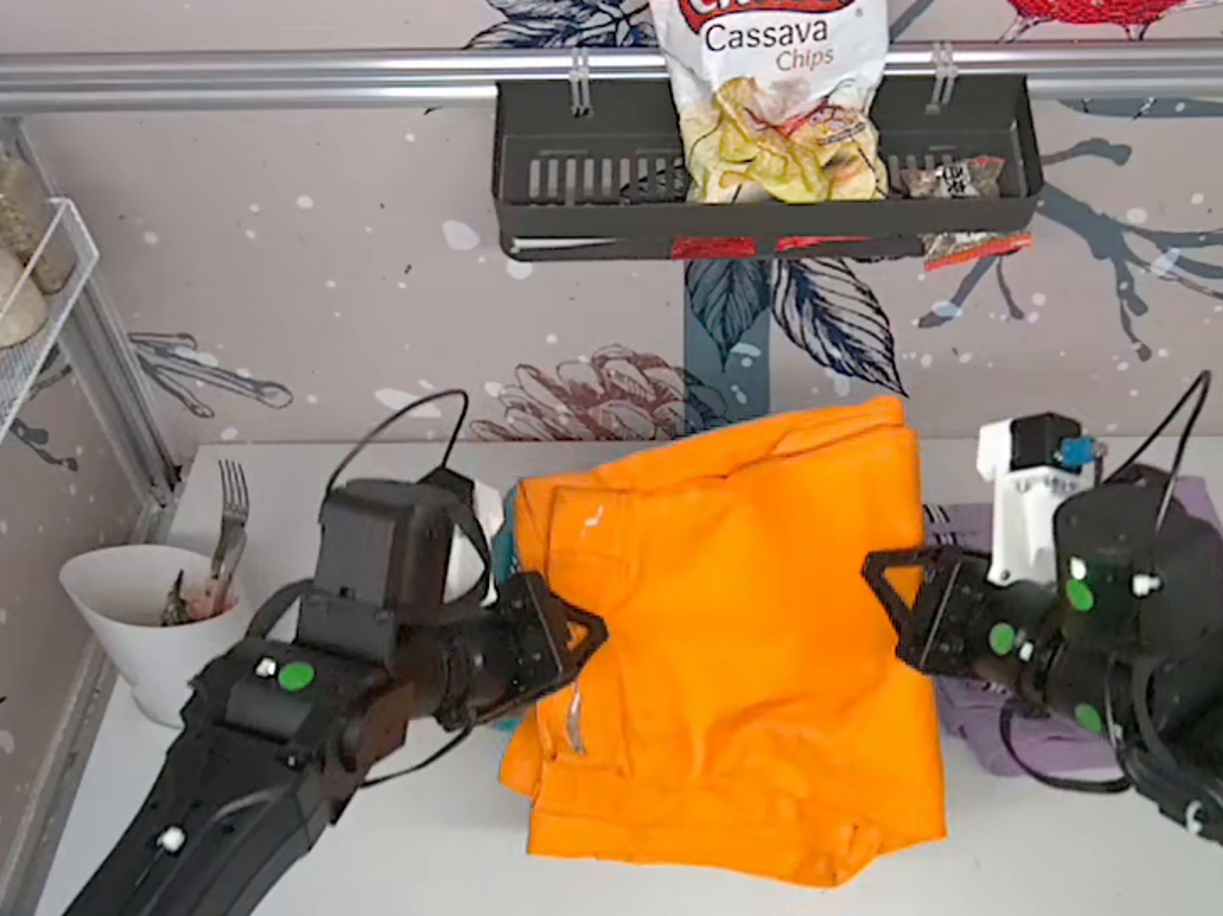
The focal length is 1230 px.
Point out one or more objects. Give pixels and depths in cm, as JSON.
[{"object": "red Chuba chips bag", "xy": [781, 75], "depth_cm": 85.4}]
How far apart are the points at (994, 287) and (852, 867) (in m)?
0.64
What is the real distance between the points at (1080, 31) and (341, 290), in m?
0.68
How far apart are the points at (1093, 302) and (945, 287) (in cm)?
14.5
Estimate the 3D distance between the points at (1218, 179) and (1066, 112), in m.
0.16
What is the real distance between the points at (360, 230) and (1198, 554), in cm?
82.6
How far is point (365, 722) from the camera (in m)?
0.55
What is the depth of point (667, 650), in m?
0.79
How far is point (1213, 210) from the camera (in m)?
1.10
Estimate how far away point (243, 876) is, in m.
0.51
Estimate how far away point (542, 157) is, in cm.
96.1
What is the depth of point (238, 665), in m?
0.56
